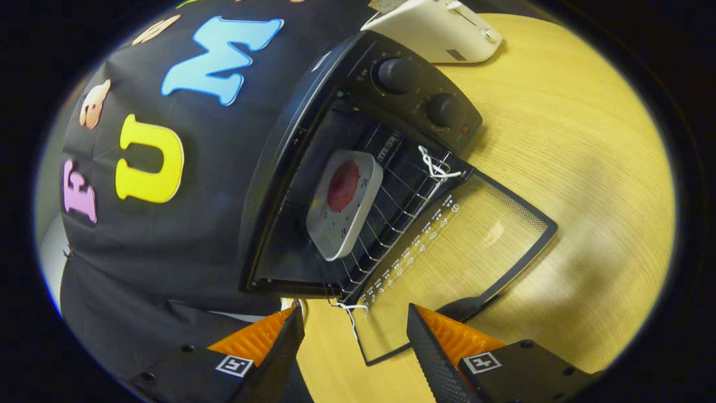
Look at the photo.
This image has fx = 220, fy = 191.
### Which is at a greater distance from the camera, the white square plate located at (x=342, y=206) or the black cloth wall located at (x=177, y=244)?
Options: the black cloth wall | the white square plate
the black cloth wall

### Which is at a greater distance from the camera, the surface at (x=234, y=169) or the surface at (x=385, y=86)?
Options: the surface at (x=234, y=169) | the surface at (x=385, y=86)
the surface at (x=234, y=169)

### Which is at a greater distance from the camera, the surface at (x=395, y=300) or the surface at (x=541, y=260)?
Options: the surface at (x=541, y=260) | the surface at (x=395, y=300)
the surface at (x=395, y=300)

### Which is at a greater distance from the camera, the black toaster oven located at (x=325, y=109) or the surface at (x=249, y=167)?
Options: the black toaster oven located at (x=325, y=109) | the surface at (x=249, y=167)
the surface at (x=249, y=167)

### Which is at a greater distance from the camera, the surface at (x=204, y=131) or the surface at (x=512, y=100)?
Options: the surface at (x=204, y=131) | the surface at (x=512, y=100)
the surface at (x=204, y=131)

### Can you estimate how far the black cloth wall located at (x=177, y=244) is from the white square plate located at (x=342, y=206)?
Options: 77 centimeters | 147 centimeters | 279 centimeters | 41 centimeters
77 centimeters

